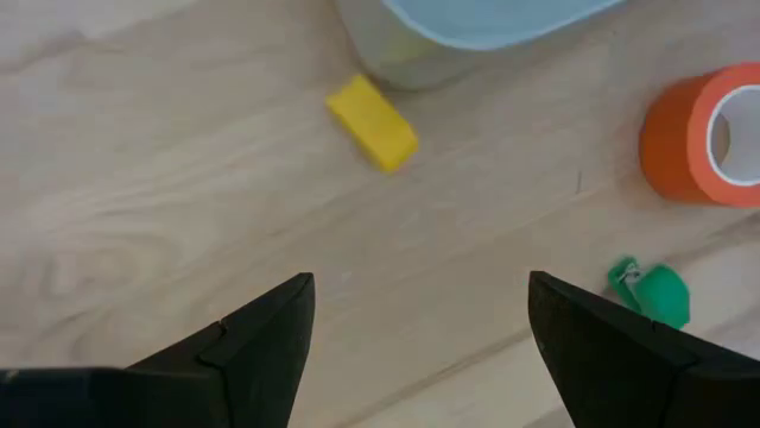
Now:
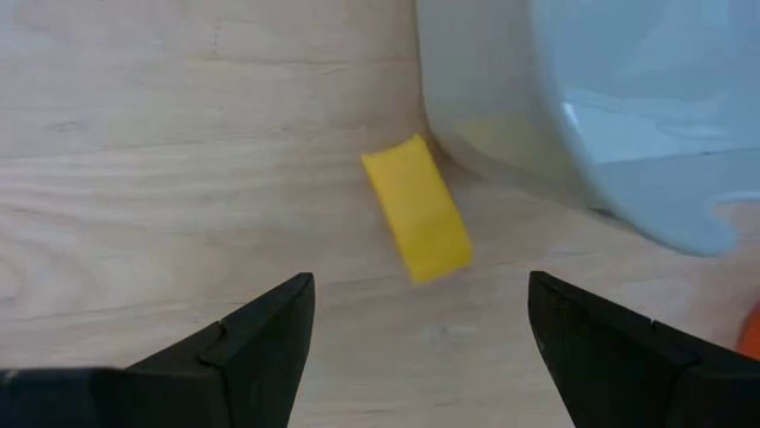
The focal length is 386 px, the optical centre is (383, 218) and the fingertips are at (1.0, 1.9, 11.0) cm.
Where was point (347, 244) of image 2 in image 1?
[336, 169]
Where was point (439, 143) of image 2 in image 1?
[377, 77]
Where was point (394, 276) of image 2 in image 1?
[374, 181]
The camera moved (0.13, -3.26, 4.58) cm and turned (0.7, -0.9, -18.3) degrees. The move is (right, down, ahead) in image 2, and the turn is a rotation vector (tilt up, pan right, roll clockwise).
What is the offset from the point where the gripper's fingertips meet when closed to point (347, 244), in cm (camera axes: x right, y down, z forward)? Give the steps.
Same point in image 1: (336, 169)
Lens distortion: small
Corrected for the turn = (336, 169) rotated by (-0.7, 0.9, 18.3) degrees = (359, 162)
Shift in y = 162 - 244 = -82 px
Pixels from centre = 162 - 218 = -56 px
Depth = (focal length * move down - pixels from centre * move ahead) / shift = (386 * (-3.26) - (-56) * 4.58) / (-82) = (-1258.36 - (-256.48)) / (-82) = -1001.88 / (-82) = 12.2 cm
Right of the camera = (x - centre x) * depth / focal length = (347 - 383) * 12.2 / 386 = -1.1 cm
Down from the camera = (y - centre y) * depth / focal length = (244 - 218) * 12.2 / 386 = 0.8 cm
Offset = (right, down, depth) - fingertips = (-1.1, 0.8, 12.2) - (1.0, 1.9, 11.0) = (-2.1, -1.1, 1.2) cm
Between the fingers? no
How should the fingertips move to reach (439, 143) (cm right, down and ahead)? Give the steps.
Same point in image 1: (377, 77)
Lens distortion: small
Corrected for the turn = (377, 77) rotated by (-0.7, 0.9, 18.3) degrees = (427, 88)
Shift in y = 88 - 143 = -55 px
Pixels from centre = 88 - 218 = -130 px
Depth = (focal length * move down - pixels from centre * move ahead) / shift = (386 * (-3.26) - (-130) * 4.58) / (-55) = (-1258.36 - (-595.4)) / (-55) = -662.96 / (-55) = 12.1 cm
Right of the camera = (x - centre x) * depth / focal length = (439 - 383) * 12.1 / 386 = 1.8 cm
Down from the camera = (y - centre y) * depth / focal length = (143 - 218) * 12.1 / 386 = -2.4 cm
Offset = (right, down, depth) - fingertips = (1.8, -2.4, 12.1) - (1.0, 1.9, 11.0) = (0.8, -4.3, 1.1) cm
Between the fingers? no
